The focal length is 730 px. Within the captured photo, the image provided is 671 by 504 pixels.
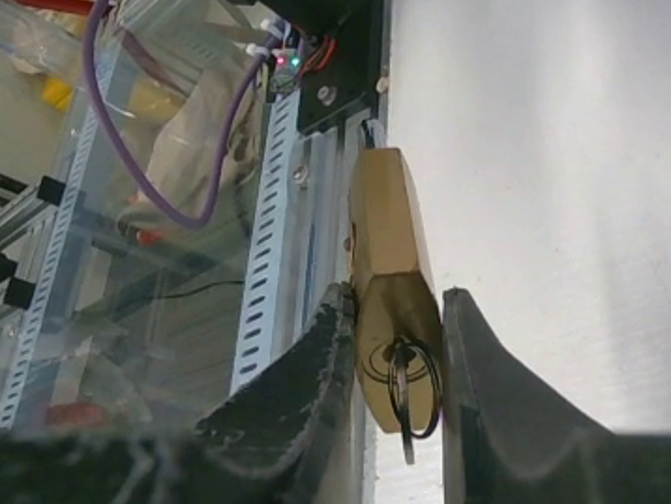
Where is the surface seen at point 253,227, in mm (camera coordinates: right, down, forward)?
(-55, -17, 512)

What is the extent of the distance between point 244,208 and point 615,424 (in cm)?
35.0

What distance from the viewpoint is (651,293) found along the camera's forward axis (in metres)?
0.268

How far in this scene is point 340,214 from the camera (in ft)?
1.443

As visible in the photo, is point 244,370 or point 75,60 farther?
point 75,60

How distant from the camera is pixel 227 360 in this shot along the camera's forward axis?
502 millimetres

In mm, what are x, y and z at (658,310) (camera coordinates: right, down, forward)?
(121, 22, 264)

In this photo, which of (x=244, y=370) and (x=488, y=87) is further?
(x=244, y=370)

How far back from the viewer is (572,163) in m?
0.318

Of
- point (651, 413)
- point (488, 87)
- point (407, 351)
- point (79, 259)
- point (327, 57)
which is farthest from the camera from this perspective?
point (79, 259)

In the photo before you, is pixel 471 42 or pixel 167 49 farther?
pixel 167 49

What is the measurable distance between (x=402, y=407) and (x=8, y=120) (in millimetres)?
2738

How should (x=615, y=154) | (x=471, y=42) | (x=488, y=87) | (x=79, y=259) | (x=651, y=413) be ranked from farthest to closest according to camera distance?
(x=79, y=259) > (x=471, y=42) > (x=488, y=87) > (x=615, y=154) > (x=651, y=413)

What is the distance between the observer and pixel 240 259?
54.0 cm

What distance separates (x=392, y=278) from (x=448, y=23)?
1.096ft

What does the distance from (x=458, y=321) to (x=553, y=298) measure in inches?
7.71

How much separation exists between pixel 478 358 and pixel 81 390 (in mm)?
622

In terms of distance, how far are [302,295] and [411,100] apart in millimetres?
132

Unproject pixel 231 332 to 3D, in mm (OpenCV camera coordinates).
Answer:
(-70, 55, 512)

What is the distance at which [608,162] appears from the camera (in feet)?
0.998

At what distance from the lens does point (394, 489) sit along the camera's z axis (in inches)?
12.97

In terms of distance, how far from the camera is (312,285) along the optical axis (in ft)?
1.425

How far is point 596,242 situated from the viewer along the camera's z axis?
0.966 feet
